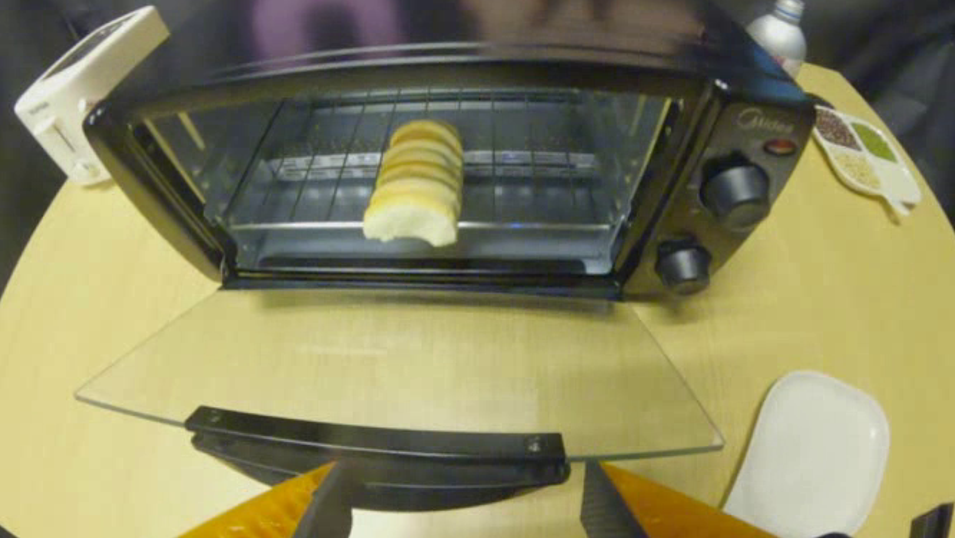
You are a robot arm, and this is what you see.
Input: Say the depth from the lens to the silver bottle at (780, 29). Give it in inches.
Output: 11
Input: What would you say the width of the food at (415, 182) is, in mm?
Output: 46
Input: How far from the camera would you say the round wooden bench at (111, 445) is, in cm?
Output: 26
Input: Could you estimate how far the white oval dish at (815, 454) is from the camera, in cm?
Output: 24
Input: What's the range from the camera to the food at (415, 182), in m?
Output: 0.24
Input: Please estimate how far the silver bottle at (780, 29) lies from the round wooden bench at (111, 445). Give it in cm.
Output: 68
